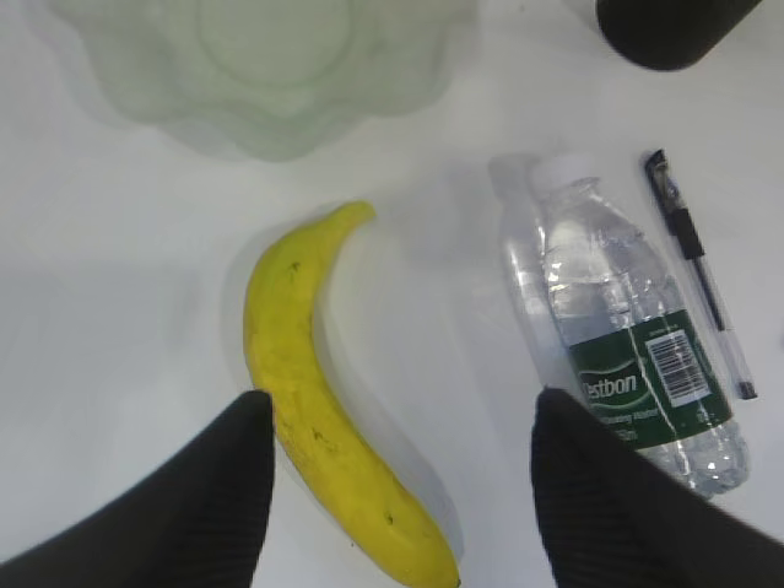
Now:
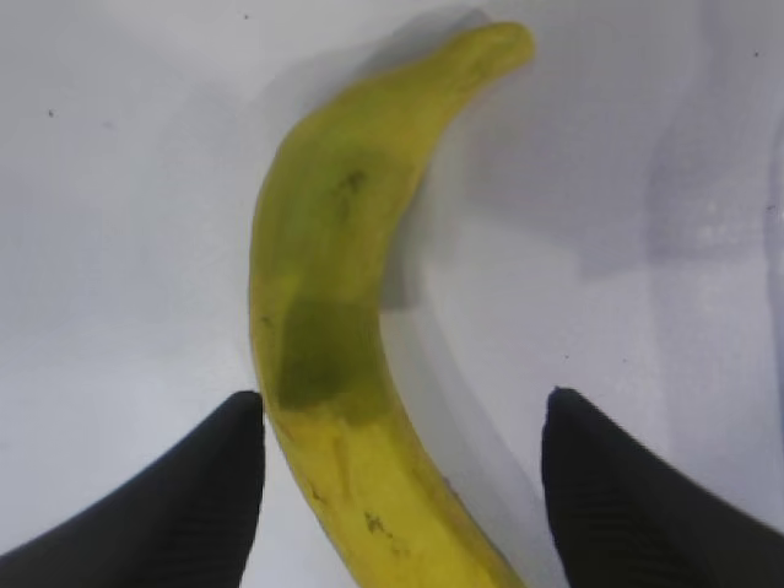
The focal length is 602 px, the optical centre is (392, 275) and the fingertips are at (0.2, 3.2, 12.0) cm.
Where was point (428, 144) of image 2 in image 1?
[329, 252]
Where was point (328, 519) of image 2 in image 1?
[292, 438]
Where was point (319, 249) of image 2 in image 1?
[280, 297]
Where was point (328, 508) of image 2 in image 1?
[292, 431]
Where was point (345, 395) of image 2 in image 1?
[297, 367]
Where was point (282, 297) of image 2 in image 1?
[264, 319]
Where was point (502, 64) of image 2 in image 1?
[360, 217]
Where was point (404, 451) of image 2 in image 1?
[329, 397]
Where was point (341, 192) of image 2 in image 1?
[289, 270]
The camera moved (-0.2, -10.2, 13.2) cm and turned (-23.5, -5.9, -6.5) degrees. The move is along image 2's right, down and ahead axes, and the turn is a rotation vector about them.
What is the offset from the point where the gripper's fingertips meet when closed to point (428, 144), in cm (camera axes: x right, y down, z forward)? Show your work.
Same point in image 1: (329, 252)
Lens distortion: small
With the camera's turn undone = (329, 252) rotated by (23.5, 5.9, 6.5) degrees = (407, -18)
Shift in y = -18 - 144 = -162 px
Pixels from centre = -18 - 275 = -293 px
Depth = (focal length × move down - pixels from centre × move ahead) / shift = (602 × (-10.2) - (-293) × 13.2) / (-162) = (-6140.4 - (-3867.6)) / (-162) = -2272.8 / (-162) = 14.0 cm
Right of the camera = (x - centre x) × depth / focal length = (428 - 392) × 14.0 / 602 = 0.8 cm
Down from the camera = (y - centre y) × depth / focal length = (144 - 275) × 14.0 / 602 = -3.0 cm
From the fingertips = (right, down, depth) - fingertips = (0.8, -3.0, 14.0) - (0.2, 3.2, 12.0) = (0.6, -6.2, 2.0) cm
If I closed now, would that point be between the fingertips? no
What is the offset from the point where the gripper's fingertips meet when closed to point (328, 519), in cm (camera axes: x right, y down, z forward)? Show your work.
Same point in image 1: (292, 438)
Lens distortion: small
With the camera's turn undone = (292, 438) rotated by (23.5, 5.9, 6.5) degrees = (354, 178)
Shift in y = 178 - 519 = -341 px
Pixels from centre = 178 - 275 = -97 px
Depth = (focal length × move down - pixels from centre × move ahead) / shift = (602 × (-10.2) - (-97) × 13.2) / (-341) = (-6140.4 - (-1280.4)) / (-341) = -4860 / (-341) = 14.3 cm
Right of the camera = (x - centre x) × depth / focal length = (328 - 392) × 14.3 / 602 = -1.5 cm
Down from the camera = (y - centre y) × depth / focal length = (519 - 275) × 14.3 / 602 = 5.8 cm
From the fingertips = (right, down, depth) - fingertips = (-1.5, 5.8, 14.3) - (0.2, 3.2, 12.0) = (-1.7, 2.6, 2.3) cm
If I closed now, would that point be between the fingertips? no
